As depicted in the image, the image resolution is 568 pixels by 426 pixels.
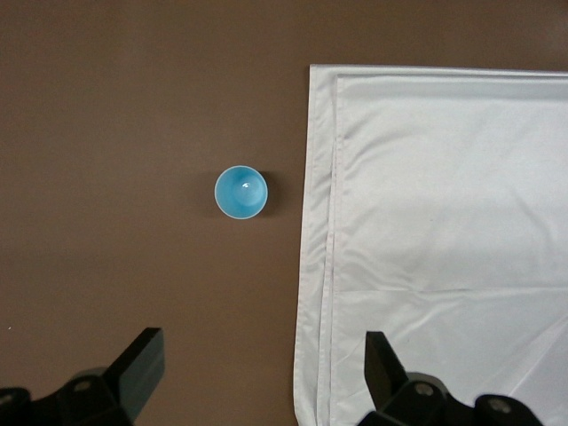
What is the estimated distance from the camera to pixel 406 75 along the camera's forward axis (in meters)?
0.547

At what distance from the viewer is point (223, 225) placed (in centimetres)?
58.4

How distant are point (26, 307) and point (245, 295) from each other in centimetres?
39.0

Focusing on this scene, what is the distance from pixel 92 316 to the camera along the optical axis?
0.603m

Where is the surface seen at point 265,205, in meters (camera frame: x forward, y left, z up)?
(0.579, 0.035, 0.019)

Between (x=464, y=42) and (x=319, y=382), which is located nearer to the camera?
(x=464, y=42)

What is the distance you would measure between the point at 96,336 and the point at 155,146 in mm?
353

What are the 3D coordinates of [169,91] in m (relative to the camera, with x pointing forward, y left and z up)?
(0.561, 0.193, 0.205)

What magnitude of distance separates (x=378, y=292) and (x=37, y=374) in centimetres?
62.6

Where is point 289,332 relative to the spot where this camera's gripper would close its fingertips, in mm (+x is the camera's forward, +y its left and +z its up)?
(435, -15, -139)

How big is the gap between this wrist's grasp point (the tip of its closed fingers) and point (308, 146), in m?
0.441

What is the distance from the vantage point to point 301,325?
596 mm

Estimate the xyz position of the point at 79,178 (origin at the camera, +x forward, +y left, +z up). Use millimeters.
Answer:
(578, 351, 65)

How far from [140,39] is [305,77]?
10.81 inches

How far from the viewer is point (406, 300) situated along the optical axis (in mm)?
586

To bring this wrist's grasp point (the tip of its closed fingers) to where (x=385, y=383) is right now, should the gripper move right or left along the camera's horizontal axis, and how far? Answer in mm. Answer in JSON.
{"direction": "right", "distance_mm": 44}

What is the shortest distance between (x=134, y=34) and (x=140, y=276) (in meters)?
0.402

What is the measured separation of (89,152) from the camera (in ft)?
1.882

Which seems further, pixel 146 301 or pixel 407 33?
pixel 146 301

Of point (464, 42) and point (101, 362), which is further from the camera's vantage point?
point (101, 362)

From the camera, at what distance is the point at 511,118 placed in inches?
21.67

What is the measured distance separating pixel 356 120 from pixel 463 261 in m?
0.298

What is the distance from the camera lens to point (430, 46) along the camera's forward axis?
0.543 metres

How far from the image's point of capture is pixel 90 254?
59.2 centimetres

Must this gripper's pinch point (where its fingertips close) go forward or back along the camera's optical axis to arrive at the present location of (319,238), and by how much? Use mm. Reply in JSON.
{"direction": "forward", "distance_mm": 415}
